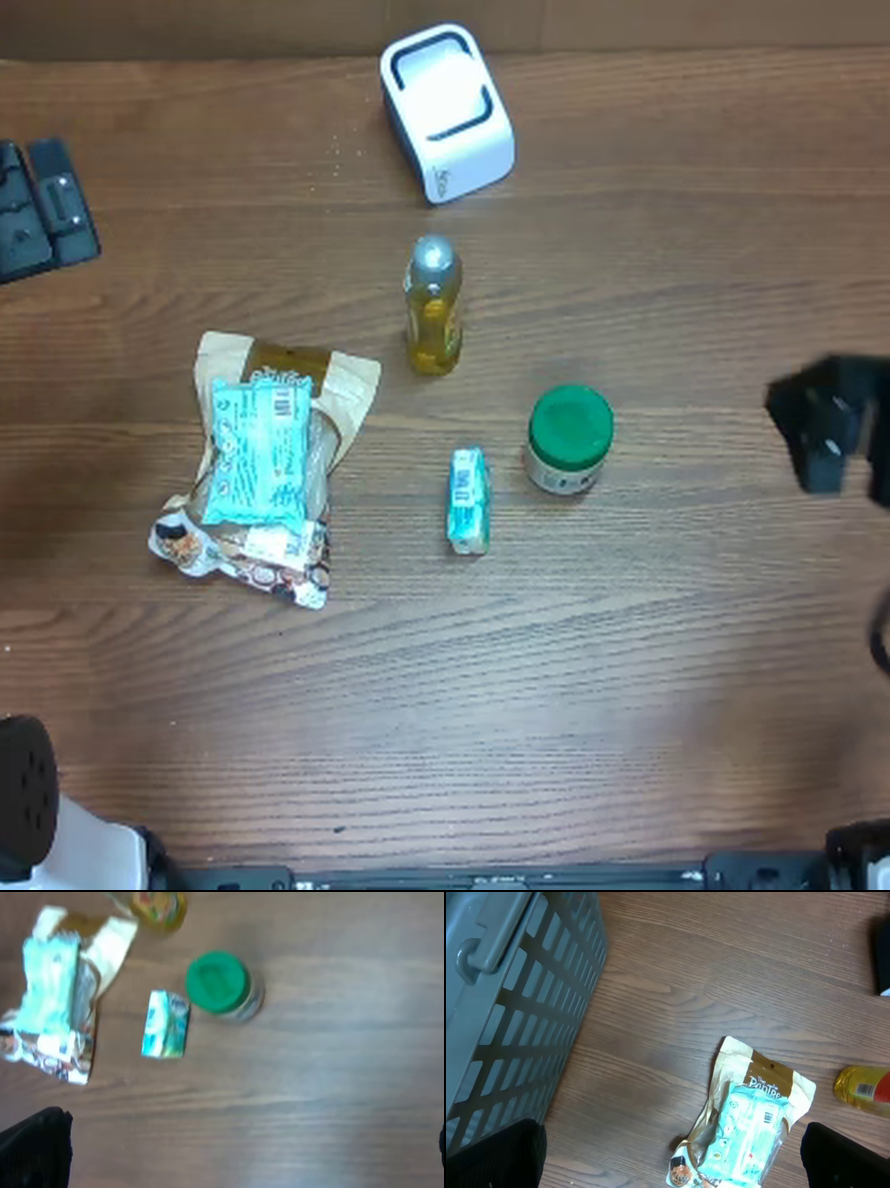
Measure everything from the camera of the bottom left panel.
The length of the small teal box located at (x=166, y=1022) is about seventy-eight millimetres.
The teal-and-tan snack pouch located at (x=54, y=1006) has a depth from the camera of four hundred sixty-eight millimetres.
